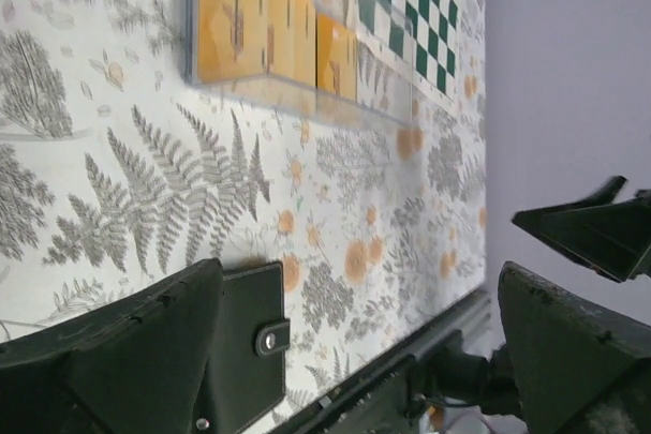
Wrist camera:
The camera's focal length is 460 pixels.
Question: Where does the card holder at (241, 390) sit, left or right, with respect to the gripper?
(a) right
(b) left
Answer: (b)

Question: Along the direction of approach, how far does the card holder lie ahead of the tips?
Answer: 0.7 inches

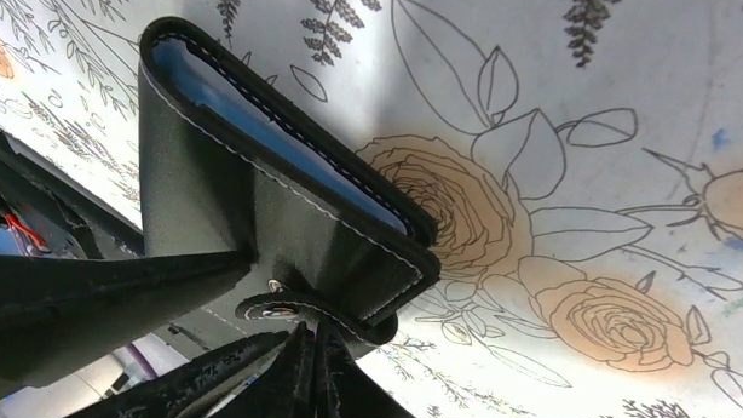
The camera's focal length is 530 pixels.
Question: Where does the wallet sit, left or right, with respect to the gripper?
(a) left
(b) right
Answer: (a)

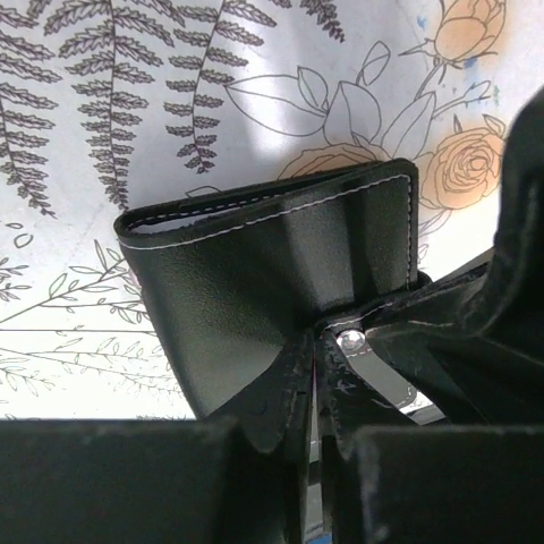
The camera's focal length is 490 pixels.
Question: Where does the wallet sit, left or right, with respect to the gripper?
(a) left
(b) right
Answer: (a)

